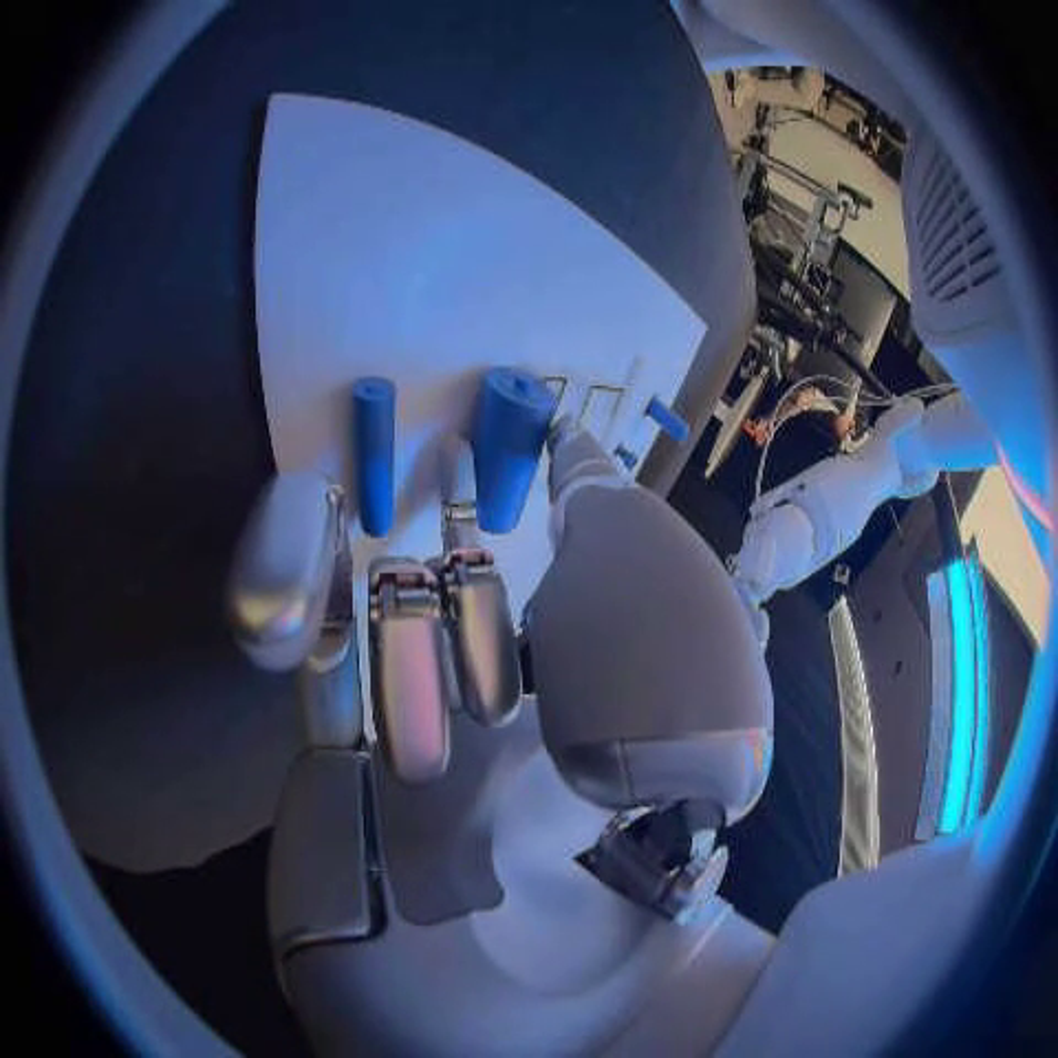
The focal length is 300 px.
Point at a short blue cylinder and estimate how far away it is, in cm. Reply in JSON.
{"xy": [373, 397], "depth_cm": 8.1}
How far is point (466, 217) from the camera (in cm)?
7.9
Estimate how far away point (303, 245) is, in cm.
5.2
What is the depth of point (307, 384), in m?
0.075
